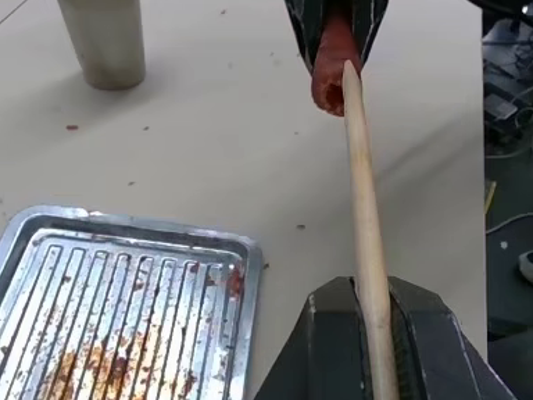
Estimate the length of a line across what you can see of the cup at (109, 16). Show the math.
Actual size: about 5.0 cm
Endpoints: (64, 20), (140, 14)
Size in the image = sqrt((140 - 64)^2 + (20 - 14)^2) = 76 px
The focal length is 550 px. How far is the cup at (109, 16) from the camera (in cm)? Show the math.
Depth = focal length * actual size / size in the image = 550 * 5.0 / 76 = 36.2 cm
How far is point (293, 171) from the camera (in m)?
0.373
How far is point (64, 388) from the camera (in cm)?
25.9
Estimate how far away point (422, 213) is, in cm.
36.3
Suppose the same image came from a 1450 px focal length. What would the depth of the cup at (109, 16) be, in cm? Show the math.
Depth = focal length * actual size / size in the image = 1450 * 5.0 / 76 = 95.4 cm
